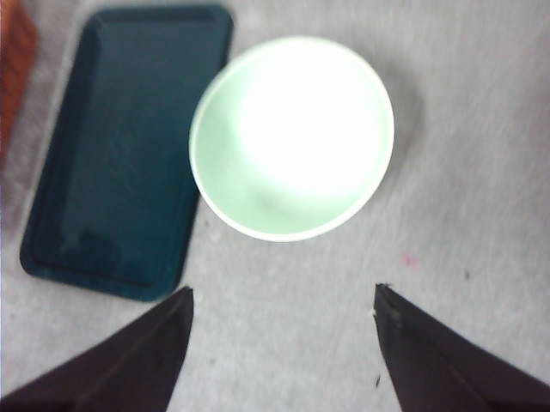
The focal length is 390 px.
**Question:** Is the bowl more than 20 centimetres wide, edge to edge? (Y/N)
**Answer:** N.

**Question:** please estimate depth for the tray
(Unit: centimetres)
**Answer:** Approximately 34.3 centimetres.

